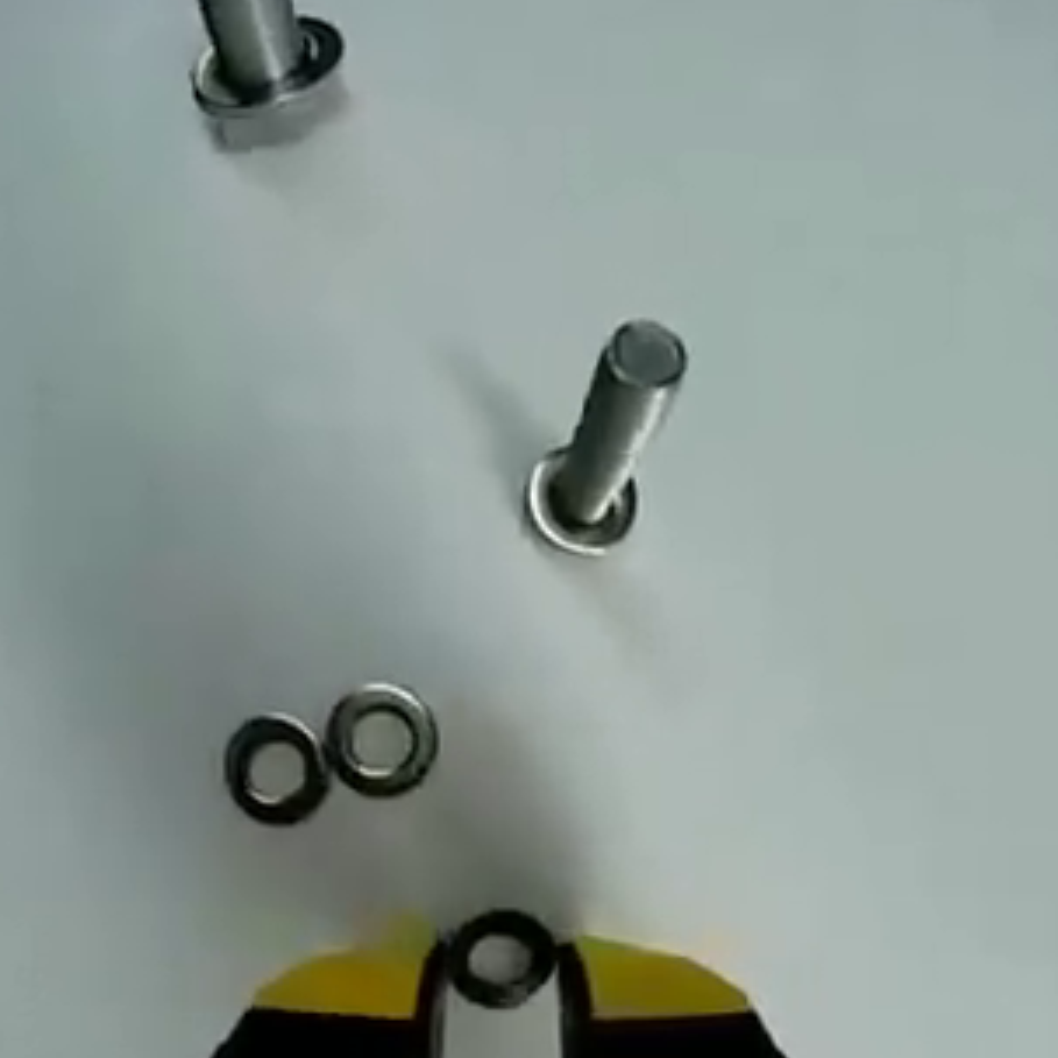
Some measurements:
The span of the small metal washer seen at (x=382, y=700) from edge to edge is 2.0 cm.
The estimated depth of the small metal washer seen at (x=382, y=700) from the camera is 13.2 cm.
